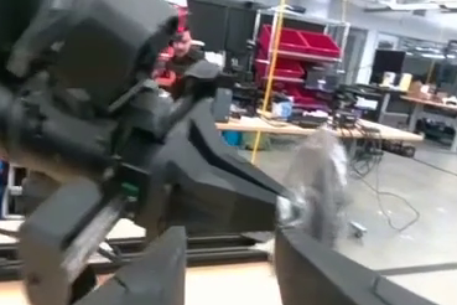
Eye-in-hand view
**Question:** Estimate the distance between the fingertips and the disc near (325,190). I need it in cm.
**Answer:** The disc near (325,190) is 7.0 centimeters away.

